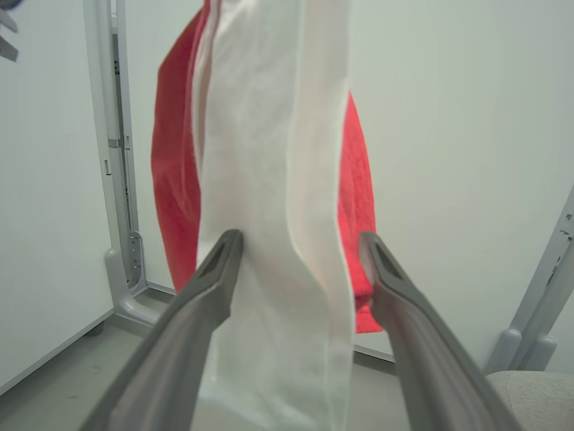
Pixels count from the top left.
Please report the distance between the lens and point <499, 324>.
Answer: Approximately 615 mm
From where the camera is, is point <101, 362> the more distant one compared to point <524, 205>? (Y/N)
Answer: Y
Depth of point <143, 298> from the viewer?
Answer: Approximately 922 mm
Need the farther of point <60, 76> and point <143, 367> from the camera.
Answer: Point <60, 76>
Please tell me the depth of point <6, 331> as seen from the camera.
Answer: Approximately 522 mm
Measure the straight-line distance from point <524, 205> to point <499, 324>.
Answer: Approximately 264 mm
